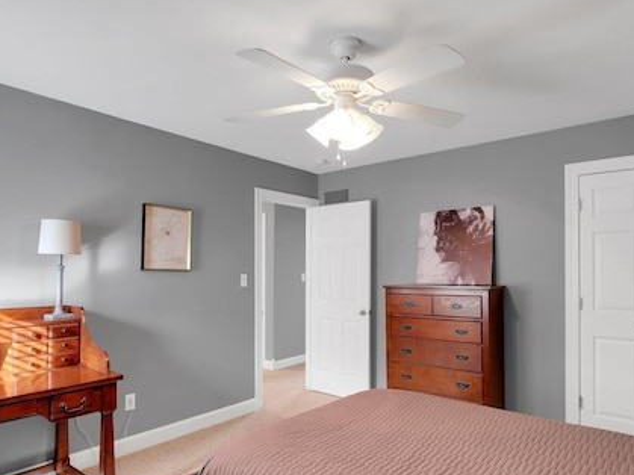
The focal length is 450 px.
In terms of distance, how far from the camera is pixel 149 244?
133 inches

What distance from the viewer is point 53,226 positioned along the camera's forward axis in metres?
2.63

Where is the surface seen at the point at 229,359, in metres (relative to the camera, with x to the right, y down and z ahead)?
(-0.77, 1.08, 3.92)

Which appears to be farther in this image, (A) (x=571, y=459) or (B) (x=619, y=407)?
(B) (x=619, y=407)

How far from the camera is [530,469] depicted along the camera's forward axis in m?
1.53

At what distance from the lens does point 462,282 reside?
12.5ft

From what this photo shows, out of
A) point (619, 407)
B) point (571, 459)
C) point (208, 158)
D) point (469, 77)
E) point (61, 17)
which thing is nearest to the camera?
point (571, 459)

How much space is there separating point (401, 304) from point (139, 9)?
2.76m

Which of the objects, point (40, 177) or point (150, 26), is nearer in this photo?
point (150, 26)

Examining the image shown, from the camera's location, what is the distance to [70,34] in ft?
6.97

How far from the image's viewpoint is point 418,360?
11.8ft

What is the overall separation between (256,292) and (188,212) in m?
1.01

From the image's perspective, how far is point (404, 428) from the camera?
1.95 m

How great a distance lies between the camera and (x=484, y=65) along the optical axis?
7.79ft

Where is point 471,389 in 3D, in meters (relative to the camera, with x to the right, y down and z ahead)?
(1.16, 1.15, 3.28)

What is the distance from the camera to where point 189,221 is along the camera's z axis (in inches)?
145

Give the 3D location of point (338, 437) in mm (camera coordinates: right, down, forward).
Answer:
(90, 837, 1826)

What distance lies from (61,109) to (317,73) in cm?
173

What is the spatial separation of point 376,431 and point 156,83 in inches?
87.8

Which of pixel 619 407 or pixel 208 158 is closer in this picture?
pixel 619 407

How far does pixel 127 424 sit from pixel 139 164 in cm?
189

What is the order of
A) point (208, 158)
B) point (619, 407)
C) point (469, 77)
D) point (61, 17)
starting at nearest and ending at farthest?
point (61, 17)
point (469, 77)
point (619, 407)
point (208, 158)

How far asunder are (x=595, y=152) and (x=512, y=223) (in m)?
0.77
